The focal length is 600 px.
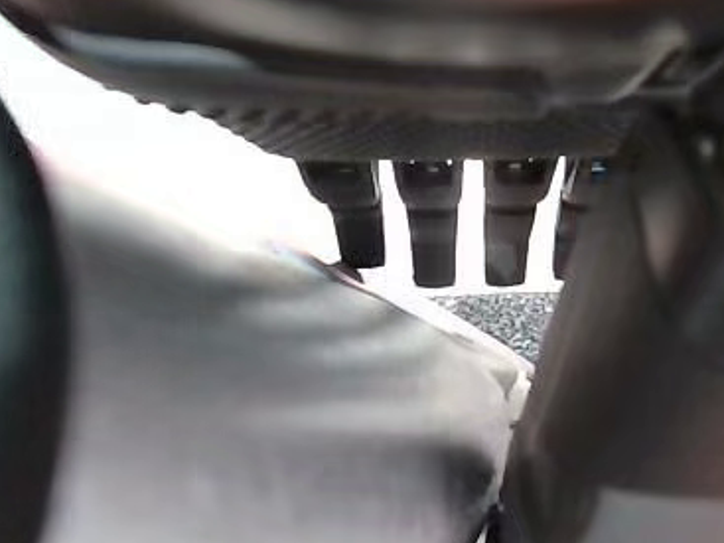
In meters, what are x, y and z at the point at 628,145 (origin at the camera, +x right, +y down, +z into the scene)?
(0.029, -0.014, 0.063)

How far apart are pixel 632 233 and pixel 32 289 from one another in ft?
0.187

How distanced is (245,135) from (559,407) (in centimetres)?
5.6

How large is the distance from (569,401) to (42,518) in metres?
0.053

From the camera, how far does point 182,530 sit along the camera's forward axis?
5.7 cm

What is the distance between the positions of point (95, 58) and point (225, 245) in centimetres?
2.3

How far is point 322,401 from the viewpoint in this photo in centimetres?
7.3

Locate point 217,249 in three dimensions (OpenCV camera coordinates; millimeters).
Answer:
(-17, -2, 78)

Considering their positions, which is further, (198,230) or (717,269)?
(198,230)

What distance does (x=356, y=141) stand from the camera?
0.086 meters

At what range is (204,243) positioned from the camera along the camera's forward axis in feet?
0.252

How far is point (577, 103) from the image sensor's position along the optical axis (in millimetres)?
61

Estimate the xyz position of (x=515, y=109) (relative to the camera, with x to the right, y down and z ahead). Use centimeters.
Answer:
(1.7, -1.7, 6.4)

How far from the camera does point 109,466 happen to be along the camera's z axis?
54 millimetres

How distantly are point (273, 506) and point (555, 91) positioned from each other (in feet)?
0.169

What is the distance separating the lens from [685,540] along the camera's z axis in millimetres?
61

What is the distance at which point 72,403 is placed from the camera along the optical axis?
54 mm

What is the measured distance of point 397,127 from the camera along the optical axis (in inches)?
3.02

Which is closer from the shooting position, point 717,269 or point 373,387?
point 717,269

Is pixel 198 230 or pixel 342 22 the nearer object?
pixel 342 22

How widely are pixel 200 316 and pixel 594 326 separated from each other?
4.3 centimetres
